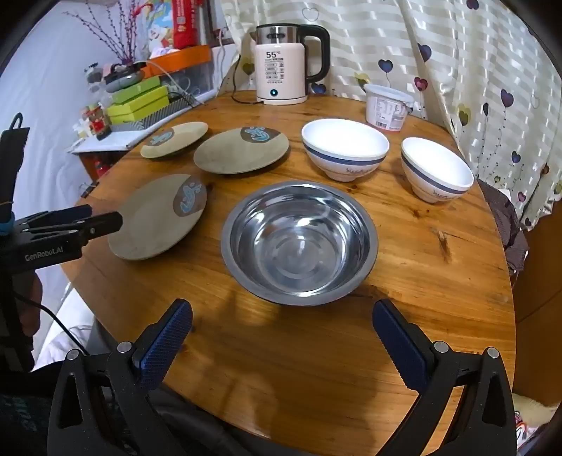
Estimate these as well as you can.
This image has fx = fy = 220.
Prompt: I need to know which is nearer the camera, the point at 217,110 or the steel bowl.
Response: the steel bowl

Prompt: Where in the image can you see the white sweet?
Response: I don't see the white sweet anywhere in the frame.

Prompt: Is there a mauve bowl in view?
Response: no

